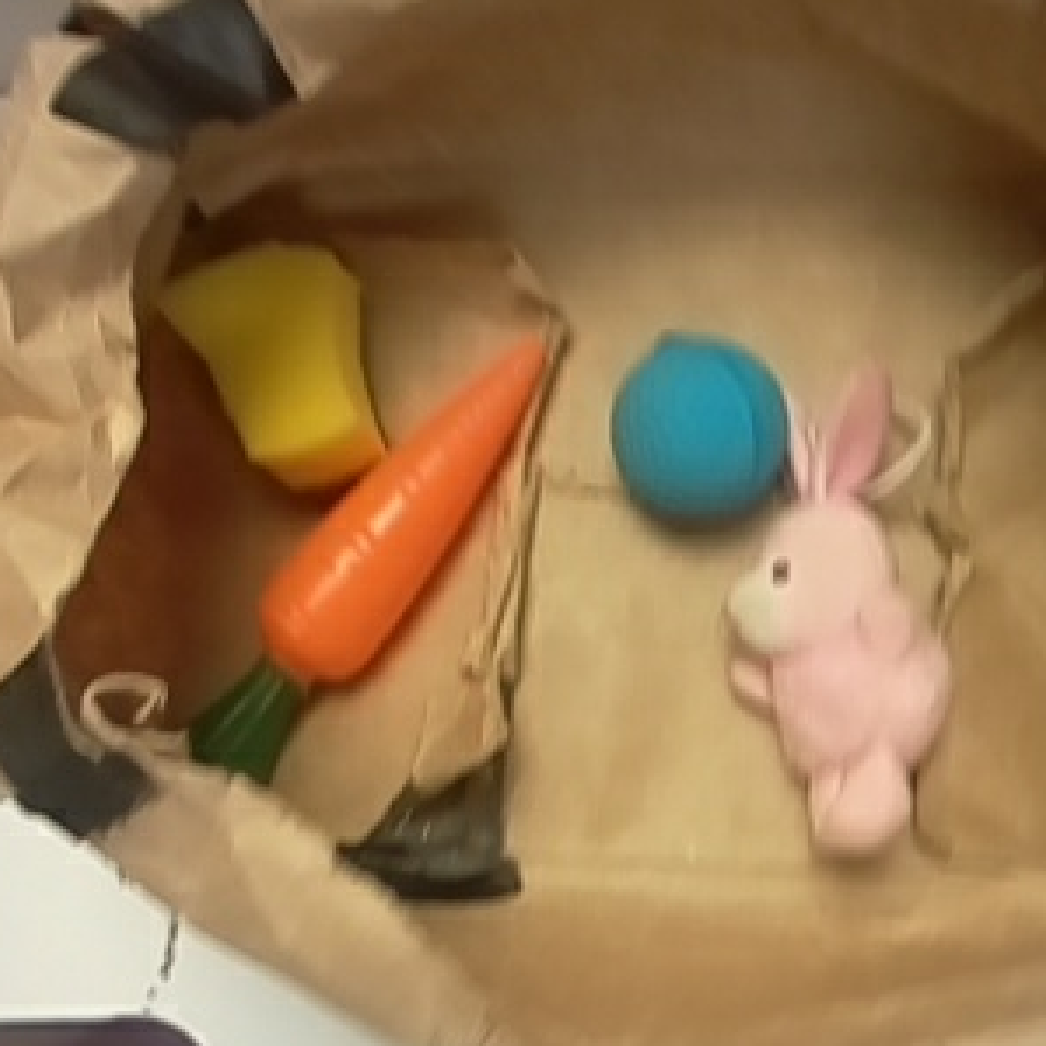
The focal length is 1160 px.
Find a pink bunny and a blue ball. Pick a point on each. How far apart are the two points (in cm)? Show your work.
Pink bunny: pixel (837, 659), depth ≈ 25.3 cm
Blue ball: pixel (694, 421), depth ≈ 25.2 cm
Difference in the image plane ≈ 6.1 cm
Depth difference = 25.3 − 25.2 = 0.1 cm
Straight-line distance = √(difference in the image plane² + depth difference²) = √(6.1² + 0.1²) = 6.1 cm
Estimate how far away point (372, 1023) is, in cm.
16.1
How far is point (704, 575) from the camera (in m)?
0.28
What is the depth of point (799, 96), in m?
0.27
